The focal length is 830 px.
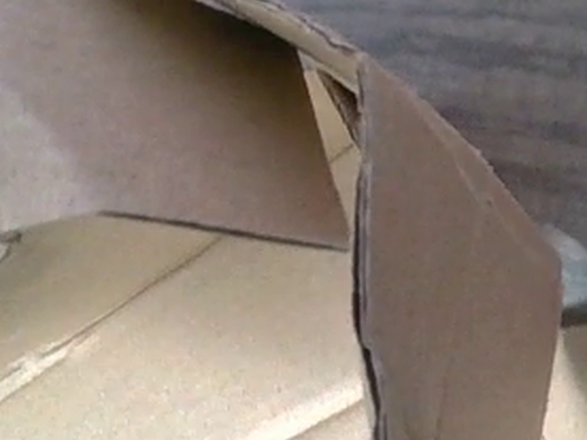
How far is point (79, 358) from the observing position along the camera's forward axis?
22.0cm

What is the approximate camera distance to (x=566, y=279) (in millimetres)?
152

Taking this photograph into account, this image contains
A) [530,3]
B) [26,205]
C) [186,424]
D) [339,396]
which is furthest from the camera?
[186,424]

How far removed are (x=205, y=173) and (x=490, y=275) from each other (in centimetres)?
4.5

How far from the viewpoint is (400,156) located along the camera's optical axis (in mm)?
97

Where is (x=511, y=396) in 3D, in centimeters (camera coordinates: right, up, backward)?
(3.2, -2.6, -11.9)

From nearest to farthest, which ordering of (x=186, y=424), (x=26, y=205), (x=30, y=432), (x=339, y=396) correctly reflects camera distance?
(x=26, y=205), (x=339, y=396), (x=186, y=424), (x=30, y=432)

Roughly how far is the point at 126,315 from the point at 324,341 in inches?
2.29

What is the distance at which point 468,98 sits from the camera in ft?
0.538

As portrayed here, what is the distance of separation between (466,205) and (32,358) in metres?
0.152

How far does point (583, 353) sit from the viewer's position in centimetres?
14.7

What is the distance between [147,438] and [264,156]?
12.7 centimetres

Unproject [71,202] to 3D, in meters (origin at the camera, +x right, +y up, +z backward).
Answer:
(-0.021, 0.002, -0.083)

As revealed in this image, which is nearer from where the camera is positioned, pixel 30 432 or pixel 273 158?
pixel 273 158

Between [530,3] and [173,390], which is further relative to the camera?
[173,390]

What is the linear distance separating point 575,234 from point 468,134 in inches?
1.17

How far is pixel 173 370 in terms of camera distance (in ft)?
0.667

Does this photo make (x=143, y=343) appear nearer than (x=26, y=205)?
No

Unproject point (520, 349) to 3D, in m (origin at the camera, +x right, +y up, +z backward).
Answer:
(0.034, -0.020, -0.123)

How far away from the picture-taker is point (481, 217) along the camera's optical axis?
0.114 meters

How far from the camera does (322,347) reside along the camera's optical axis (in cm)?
17.9

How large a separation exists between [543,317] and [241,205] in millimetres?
62

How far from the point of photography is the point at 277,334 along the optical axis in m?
0.186
